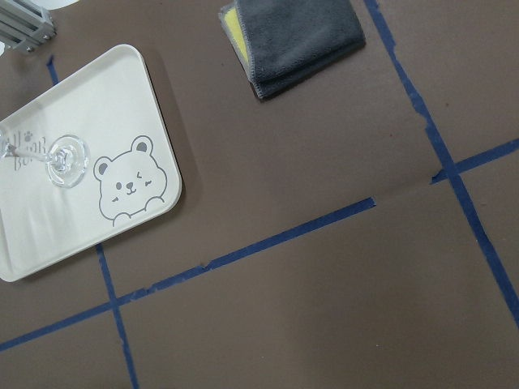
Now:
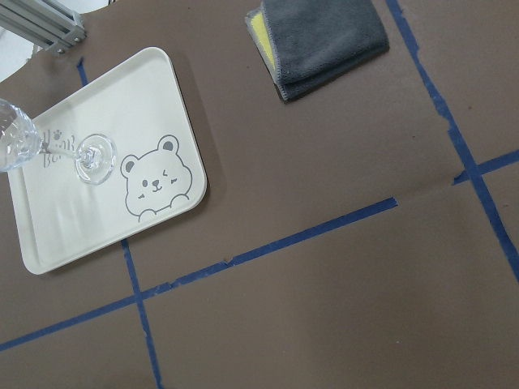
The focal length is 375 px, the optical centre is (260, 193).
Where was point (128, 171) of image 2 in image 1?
[101, 173]
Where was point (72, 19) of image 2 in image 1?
[40, 15]
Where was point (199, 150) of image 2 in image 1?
[174, 150]
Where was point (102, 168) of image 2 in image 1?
[75, 171]
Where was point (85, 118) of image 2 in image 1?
[56, 119]
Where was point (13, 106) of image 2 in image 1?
out of view
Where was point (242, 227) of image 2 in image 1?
[219, 230]
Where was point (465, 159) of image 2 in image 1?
[442, 157]
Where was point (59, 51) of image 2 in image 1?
[28, 49]
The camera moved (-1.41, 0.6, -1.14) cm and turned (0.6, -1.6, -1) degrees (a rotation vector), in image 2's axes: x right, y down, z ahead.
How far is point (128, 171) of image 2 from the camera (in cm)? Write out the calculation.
Match in image 1: (101, 173)
Lens distortion: small
With the camera's turn undone = (101, 173) rotated by (-0.6, 1.6, 1) degrees = (114, 174)
Shift in x = 114 - 128 = -14 px
Pixels from centre = 114 - 260 = -146 px
Depth = (focal length * move right - pixels from centre * move ahead) / shift = (375 * (-1.41) - (-146) * (-1.14)) / (-14) = (-528.75 - 166.44) / (-14) = -695.19 / (-14) = 49.7 cm
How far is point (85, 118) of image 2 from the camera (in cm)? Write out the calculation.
Match in image 1: (56, 119)
Lens distortion: small
With the camera's turn undone = (56, 119) rotated by (-0.6, 1.6, 1) degrees = (71, 121)
Shift in x = 71 - 85 = -14 px
Pixels from centre = 71 - 260 = -189 px
Depth = (focal length * move right - pixels from centre * move ahead) / shift = (375 * (-1.41) - (-189) * (-1.14)) / (-14) = (-528.75 - 215.46) / (-14) = -744.21 / (-14) = 53.2 cm
